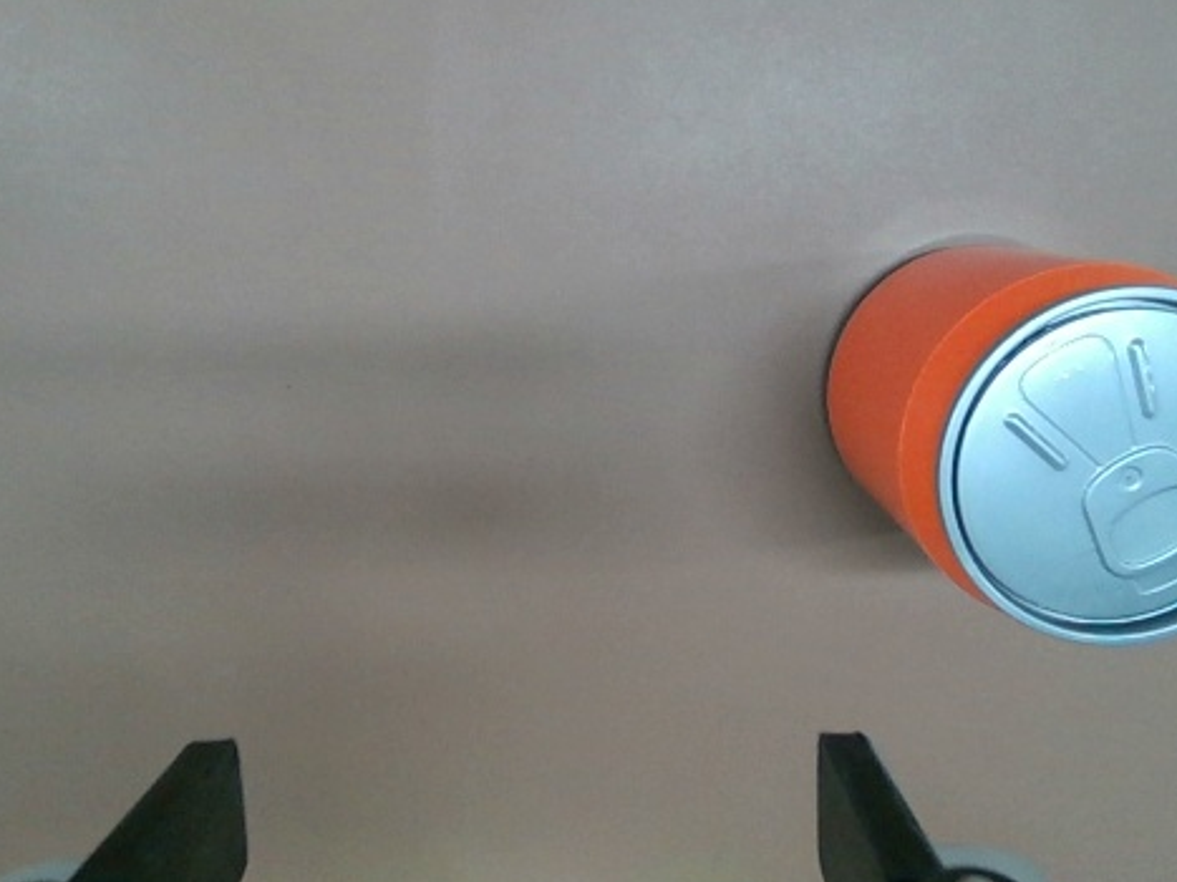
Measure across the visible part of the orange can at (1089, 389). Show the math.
Actual size ≈ 16.4 cm
Endpoints: (980, 598), (1152, 271)
Apparent size = √((1152 − 980)² + (598 − 271)²) = 369 px
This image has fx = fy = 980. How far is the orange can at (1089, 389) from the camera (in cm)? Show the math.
Distance from the camera = focal length × actual size ÷ apparent size = 980 × 16.4 ÷ 369 = 43.6 cm
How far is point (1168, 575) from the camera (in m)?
0.444
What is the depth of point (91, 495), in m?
0.655
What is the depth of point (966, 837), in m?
0.686
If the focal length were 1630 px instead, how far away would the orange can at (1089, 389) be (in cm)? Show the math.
Distance from the camera = focal length × actual size ÷ apparent size = 1630 × 16.4 ÷ 369 = 72.4 cm
